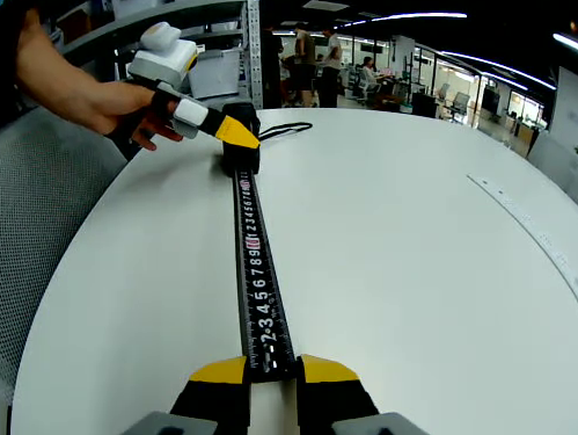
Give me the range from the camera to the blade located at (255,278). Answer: Approx. 15.5 centimeters.
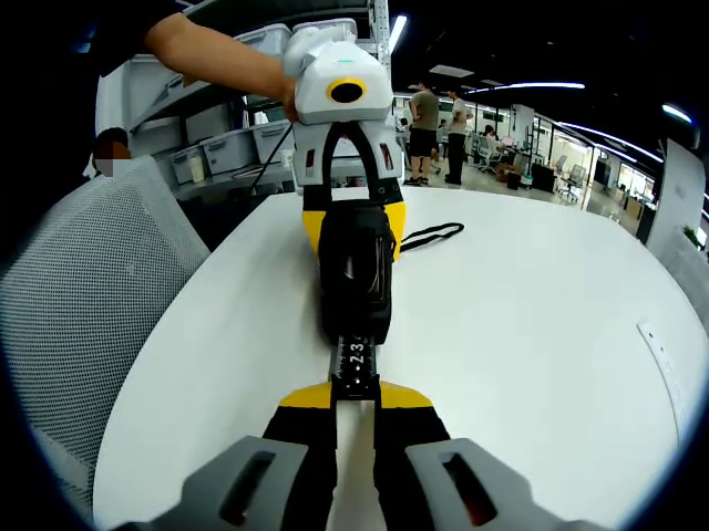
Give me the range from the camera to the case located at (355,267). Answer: Approx. 13.3 centimeters.
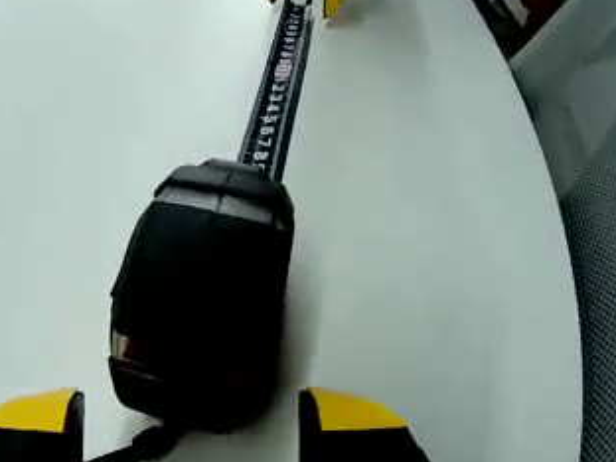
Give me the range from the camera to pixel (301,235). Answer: Approx. 21.1 centimeters.
